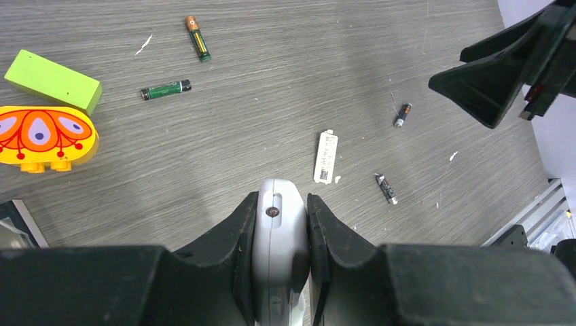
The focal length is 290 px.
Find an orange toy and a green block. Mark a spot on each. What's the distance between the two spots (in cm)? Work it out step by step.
Orange toy: at (49, 135), depth ≈ 19.8 cm
Green block: at (37, 75), depth ≈ 20.5 cm
Difference in the image plane ≈ 4.6 cm
Depth difference = 20.5 − 19.8 = 0.7 cm
Total distance = √(difference in the image plane² + depth difference²) = √(4.6² + 0.7²) = 4.7 cm
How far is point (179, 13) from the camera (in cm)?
28.1
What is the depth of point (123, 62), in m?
0.25
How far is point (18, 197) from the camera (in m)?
0.21
